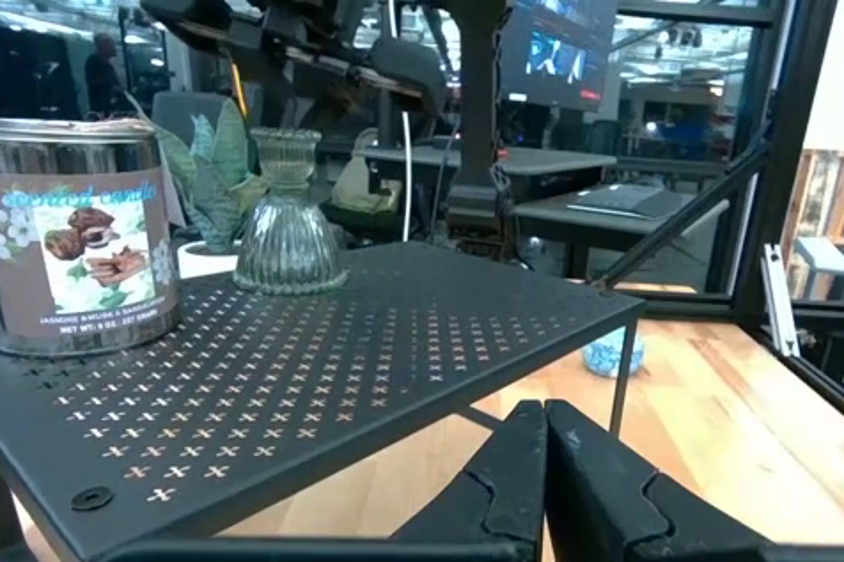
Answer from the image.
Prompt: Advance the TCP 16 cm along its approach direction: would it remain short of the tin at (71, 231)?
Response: No.

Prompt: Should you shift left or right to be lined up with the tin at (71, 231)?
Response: left

